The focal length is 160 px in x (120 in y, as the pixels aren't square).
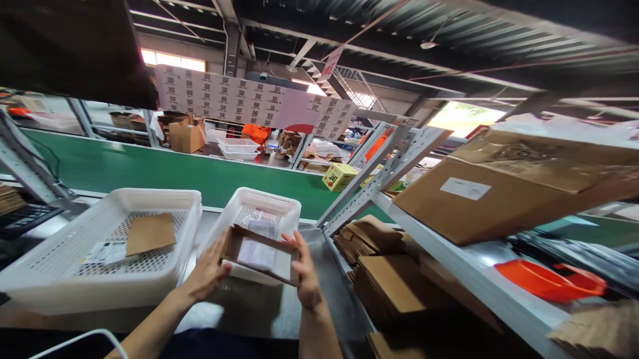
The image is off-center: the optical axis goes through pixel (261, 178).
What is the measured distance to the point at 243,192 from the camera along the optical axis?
77.2 centimetres

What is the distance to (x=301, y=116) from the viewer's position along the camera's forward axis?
1.688 feet

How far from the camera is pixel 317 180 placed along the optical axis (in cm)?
155.5

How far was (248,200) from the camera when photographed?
31.12 inches

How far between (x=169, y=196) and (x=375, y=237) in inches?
37.43

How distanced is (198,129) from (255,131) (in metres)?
0.712

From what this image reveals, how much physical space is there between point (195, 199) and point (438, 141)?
88.9 centimetres

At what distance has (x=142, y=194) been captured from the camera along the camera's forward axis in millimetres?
636

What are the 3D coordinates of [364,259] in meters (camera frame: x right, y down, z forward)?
(0.398, 0.416, 0.607)

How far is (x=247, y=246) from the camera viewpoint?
2.122ft

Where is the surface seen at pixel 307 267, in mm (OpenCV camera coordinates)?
(81, 210, 277)

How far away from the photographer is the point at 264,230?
0.690m

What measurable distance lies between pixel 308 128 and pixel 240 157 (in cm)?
124.7

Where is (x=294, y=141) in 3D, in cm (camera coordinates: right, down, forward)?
(47.4, -71.3, 230.4)

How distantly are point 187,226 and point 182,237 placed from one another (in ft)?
0.165

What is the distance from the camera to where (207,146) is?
8.318ft

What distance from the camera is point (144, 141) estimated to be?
1760 mm
